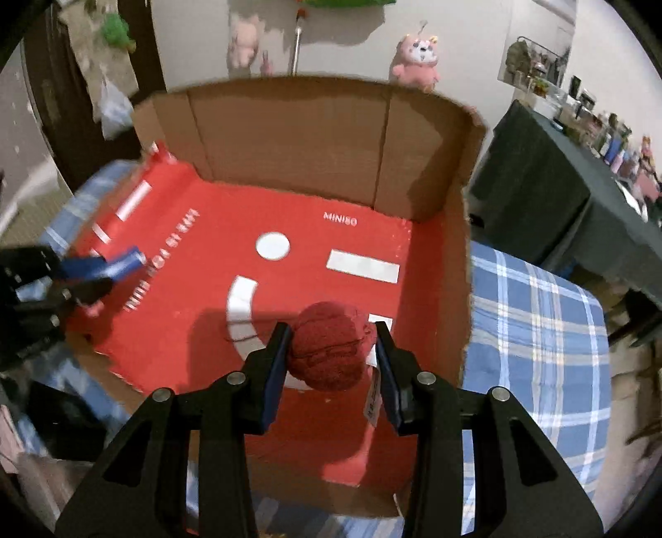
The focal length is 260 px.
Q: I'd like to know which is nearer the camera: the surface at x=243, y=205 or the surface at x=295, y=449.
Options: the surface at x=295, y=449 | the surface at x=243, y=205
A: the surface at x=295, y=449
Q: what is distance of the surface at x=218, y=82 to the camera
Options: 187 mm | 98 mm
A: 187 mm
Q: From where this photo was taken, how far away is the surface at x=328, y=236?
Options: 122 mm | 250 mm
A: 250 mm
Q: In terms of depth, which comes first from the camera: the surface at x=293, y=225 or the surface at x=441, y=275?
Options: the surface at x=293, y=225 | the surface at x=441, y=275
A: the surface at x=441, y=275
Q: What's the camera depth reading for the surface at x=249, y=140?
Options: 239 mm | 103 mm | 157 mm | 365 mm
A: 239 mm
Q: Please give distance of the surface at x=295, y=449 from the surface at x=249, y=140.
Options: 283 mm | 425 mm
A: 283 mm
